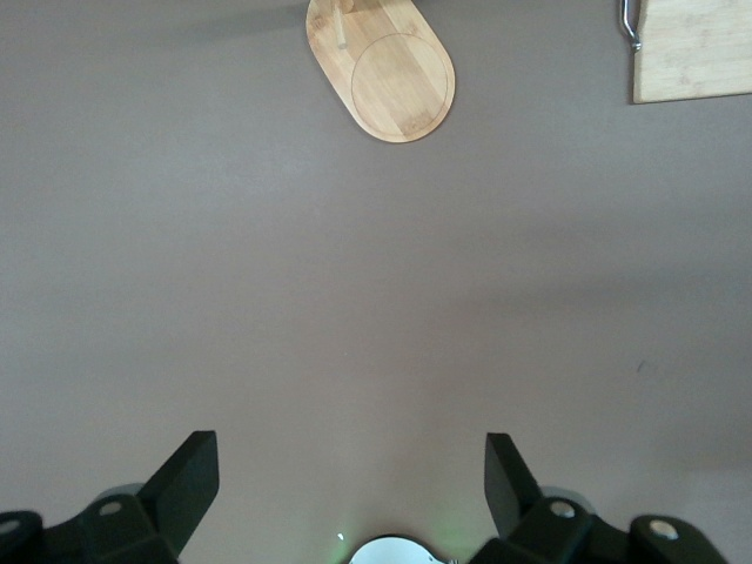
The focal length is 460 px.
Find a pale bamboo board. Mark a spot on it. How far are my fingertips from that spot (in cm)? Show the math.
Where the fingertips would meet: pixel (351, 459), depth ≈ 16.4 cm
Pale bamboo board: pixel (393, 73), depth ≈ 56.4 cm
Forward = object depth - fingertip depth = 56.4 - 16.4 = 40.0 cm
Right of the fingertips ≈ 2.7 cm
Down from the fingertips ≈ -32.8 cm
Total distance = sqrt(forward^2 + right^2 + down^2) = sqrt(40.0^2 + 2.7^2 + (-32.8)^2) = 51.8 cm
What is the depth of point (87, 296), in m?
0.656
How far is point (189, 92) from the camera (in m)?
0.588
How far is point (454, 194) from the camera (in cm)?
60.0
